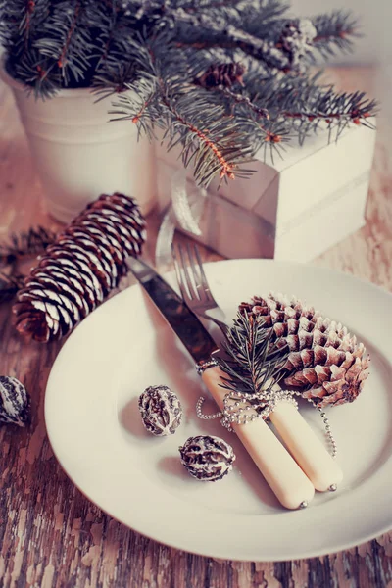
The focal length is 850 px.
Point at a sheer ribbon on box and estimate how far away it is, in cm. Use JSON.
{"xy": [179, 216], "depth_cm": 62.6}
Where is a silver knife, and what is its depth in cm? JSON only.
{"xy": [213, 381], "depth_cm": 51.3}
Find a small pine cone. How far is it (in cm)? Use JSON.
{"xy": [79, 268], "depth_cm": 58.2}
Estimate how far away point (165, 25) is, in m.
0.595
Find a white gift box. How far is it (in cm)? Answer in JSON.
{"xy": [283, 198], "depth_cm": 58.6}
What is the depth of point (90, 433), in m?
0.496
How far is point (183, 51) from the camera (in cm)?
60.4
